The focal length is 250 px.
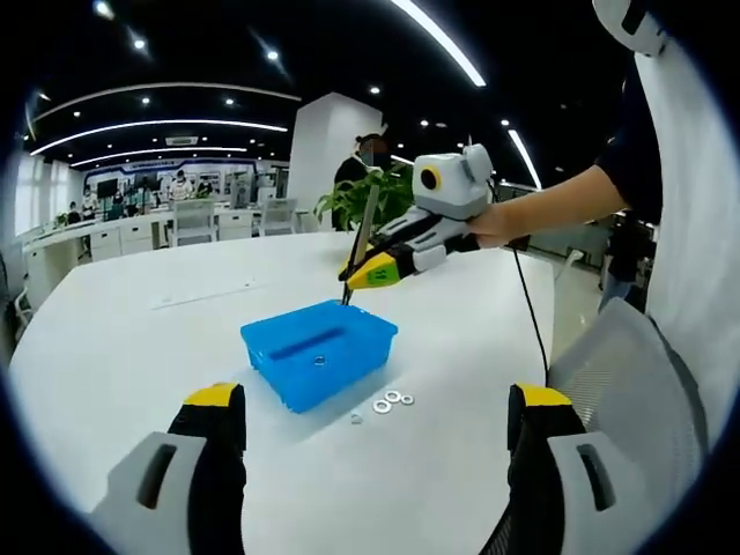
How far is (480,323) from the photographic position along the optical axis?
1.510 feet

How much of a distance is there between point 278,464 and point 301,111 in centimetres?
445.4

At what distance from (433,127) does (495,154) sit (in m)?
1.52

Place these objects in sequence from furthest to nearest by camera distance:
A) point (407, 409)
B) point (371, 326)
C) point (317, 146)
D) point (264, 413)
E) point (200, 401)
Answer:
point (317, 146) > point (371, 326) > point (407, 409) > point (264, 413) > point (200, 401)

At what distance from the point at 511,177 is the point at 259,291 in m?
5.87

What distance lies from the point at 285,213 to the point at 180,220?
134.1 cm

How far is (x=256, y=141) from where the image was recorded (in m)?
4.56

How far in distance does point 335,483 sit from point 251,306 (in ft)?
1.17

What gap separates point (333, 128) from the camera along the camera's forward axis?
2.98 metres

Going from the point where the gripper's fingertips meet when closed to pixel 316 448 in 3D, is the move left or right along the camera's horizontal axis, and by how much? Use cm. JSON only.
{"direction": "left", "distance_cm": 5.6}

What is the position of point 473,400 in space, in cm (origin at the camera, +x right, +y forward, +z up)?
(11.8, 25.1, -14.8)

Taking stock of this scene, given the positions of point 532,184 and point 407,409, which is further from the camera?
point 532,184

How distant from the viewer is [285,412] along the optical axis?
0.21 meters

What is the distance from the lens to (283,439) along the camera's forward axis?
177mm

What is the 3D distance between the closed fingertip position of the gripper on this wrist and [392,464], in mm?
117

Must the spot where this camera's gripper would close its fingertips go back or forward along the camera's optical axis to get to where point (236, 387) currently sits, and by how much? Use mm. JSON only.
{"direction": "back", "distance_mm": 23}

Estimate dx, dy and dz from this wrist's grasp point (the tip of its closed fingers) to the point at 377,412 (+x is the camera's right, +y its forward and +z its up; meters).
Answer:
(-0.001, 0.114, -0.083)

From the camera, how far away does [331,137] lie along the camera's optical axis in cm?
299.8

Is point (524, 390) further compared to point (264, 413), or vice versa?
point (264, 413)

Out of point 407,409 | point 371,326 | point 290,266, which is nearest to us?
point 407,409

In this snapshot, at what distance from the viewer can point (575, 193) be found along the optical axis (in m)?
0.21

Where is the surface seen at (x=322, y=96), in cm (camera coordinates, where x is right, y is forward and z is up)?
(-83.9, 300.7, 286.7)

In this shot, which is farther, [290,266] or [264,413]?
[290,266]

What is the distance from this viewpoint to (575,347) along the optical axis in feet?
0.94

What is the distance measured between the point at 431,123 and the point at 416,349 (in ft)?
15.05

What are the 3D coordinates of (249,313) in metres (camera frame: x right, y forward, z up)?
(-0.223, 0.389, -0.063)

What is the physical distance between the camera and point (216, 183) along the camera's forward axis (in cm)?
442.5
